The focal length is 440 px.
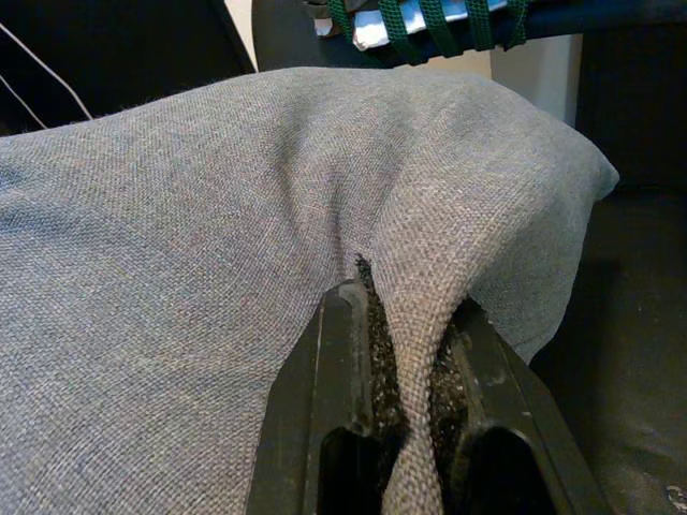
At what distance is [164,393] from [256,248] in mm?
39

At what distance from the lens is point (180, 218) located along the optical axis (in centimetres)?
10.4

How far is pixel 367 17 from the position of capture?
1.210ft

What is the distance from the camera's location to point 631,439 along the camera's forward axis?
0.317 meters

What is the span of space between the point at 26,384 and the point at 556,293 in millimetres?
130

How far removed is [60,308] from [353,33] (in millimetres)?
361

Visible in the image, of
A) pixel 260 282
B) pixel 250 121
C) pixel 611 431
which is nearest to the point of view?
pixel 260 282

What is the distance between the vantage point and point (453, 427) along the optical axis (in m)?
0.063

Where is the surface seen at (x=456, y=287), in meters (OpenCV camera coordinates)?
(0.019, 0.005, 0.073)

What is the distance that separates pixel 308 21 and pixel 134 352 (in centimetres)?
40.7

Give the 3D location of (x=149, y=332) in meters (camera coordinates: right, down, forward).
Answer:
(-0.037, 0.015, 0.086)

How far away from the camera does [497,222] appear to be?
0.273 feet

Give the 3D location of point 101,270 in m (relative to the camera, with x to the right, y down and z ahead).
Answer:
(-0.051, 0.003, 0.094)

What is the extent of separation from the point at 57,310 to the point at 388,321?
0.065 m

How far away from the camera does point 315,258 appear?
0.350 feet

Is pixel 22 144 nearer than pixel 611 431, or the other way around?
pixel 22 144

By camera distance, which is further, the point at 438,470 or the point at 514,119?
the point at 514,119

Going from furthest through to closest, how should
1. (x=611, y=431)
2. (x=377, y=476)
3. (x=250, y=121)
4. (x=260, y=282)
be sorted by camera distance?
(x=611, y=431) > (x=250, y=121) > (x=260, y=282) > (x=377, y=476)

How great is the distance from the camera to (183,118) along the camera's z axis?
0.412ft

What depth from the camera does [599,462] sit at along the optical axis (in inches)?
12.35

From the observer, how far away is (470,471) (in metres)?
0.061

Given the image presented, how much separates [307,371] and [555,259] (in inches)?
3.32

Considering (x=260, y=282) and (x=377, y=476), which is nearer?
(x=377, y=476)
